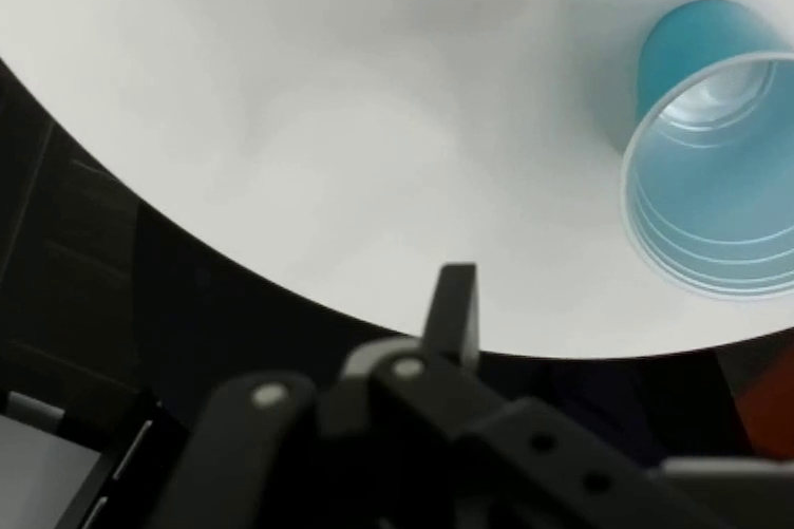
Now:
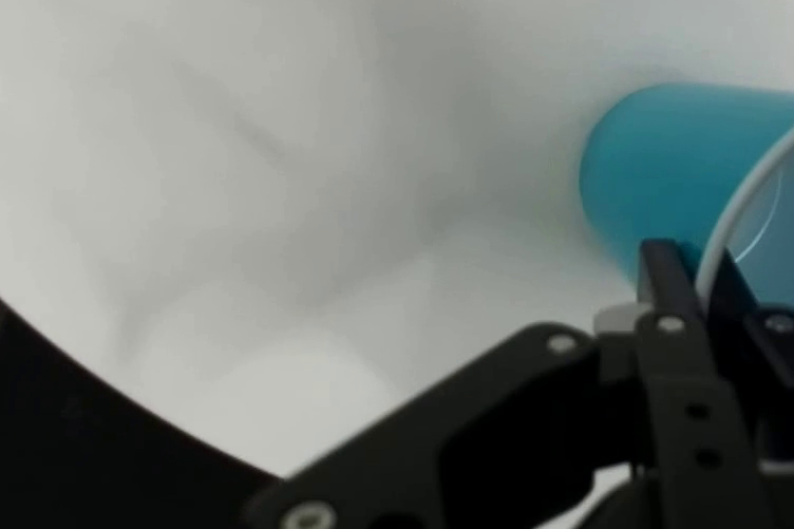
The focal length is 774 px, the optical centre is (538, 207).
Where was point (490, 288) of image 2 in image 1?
[513, 182]
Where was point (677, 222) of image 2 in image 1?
moved
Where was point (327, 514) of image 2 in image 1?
on the gripper
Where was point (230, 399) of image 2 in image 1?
[334, 273]
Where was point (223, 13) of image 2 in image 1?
[292, 0]
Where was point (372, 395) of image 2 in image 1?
[435, 263]
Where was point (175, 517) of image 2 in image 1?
[297, 356]
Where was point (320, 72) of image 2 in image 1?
[368, 37]
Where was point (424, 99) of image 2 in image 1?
[448, 49]
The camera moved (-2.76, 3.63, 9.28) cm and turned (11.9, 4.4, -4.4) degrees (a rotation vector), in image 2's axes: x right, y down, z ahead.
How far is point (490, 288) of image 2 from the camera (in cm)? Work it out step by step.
Match in image 1: (513, 182)
Lens distortion: small
Corrected for the turn = (513, 182) rotated by (-11.9, -4.4, 4.4) degrees = (448, 340)
Disparity in y = 340 − 288 = 52 px
Pixels from centre = 340 − 207 = 133 px
Depth = (focal length × move down − pixels from centre × move ahead) ÷ disparity = (774 × 3.63 − 133 × 9.28) ÷ 52 = (2809.62 − 1234.24) ÷ 52 = 1575.38 ÷ 52 = 30.3 cm
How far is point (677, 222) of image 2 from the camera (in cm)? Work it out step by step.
Match in image 1: it moved, so can't triangulate
Depth by eye ≈ 17.3 cm
